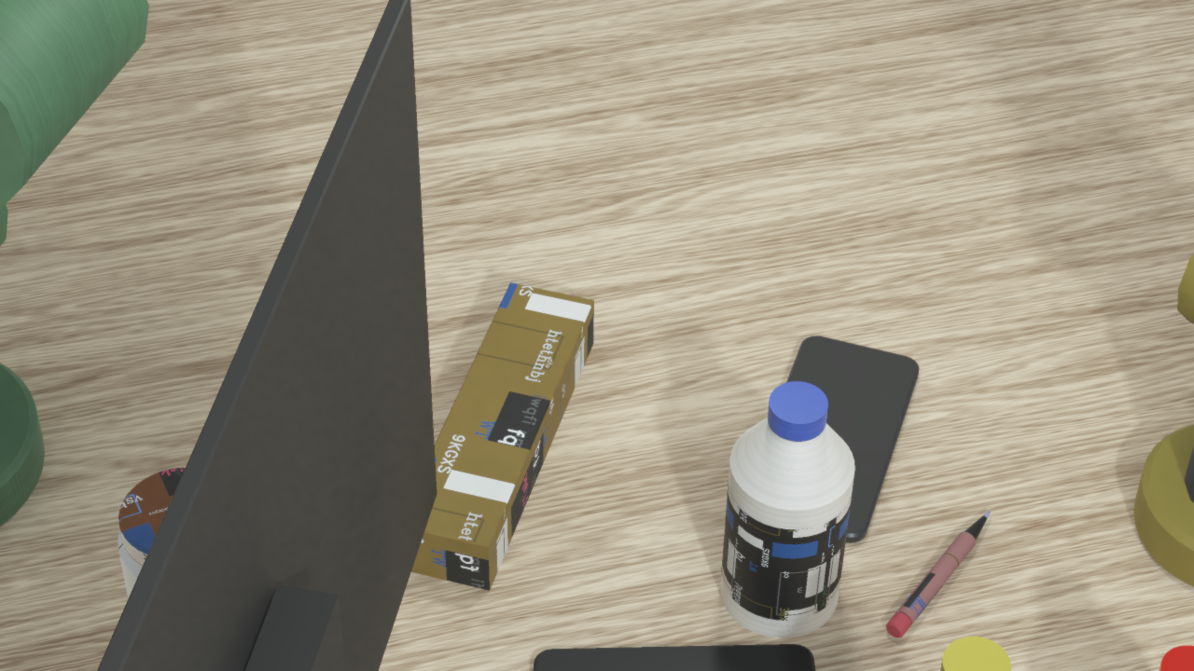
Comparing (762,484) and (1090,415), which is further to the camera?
(1090,415)

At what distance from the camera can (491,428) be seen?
1.356 metres

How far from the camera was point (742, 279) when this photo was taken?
150.2 cm

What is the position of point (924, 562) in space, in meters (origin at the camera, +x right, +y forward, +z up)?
(0.183, 1.340, -0.126)

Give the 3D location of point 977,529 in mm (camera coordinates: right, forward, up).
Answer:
(213, 1346, -109)

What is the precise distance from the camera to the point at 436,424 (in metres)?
1.410

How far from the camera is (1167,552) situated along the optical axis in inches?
52.15

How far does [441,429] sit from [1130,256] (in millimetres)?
455

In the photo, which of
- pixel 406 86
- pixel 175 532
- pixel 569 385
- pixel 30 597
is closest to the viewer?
pixel 175 532

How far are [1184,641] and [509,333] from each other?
1.376 ft

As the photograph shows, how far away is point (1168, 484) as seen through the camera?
1336mm

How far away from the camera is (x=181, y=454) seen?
4.564 ft

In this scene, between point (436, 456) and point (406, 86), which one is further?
point (436, 456)

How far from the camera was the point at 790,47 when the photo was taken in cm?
167.0

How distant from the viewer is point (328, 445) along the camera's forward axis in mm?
1020

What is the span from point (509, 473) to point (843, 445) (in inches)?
7.71

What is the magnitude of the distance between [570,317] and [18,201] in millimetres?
385

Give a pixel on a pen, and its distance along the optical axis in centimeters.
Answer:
[935, 579], 131.7 centimeters
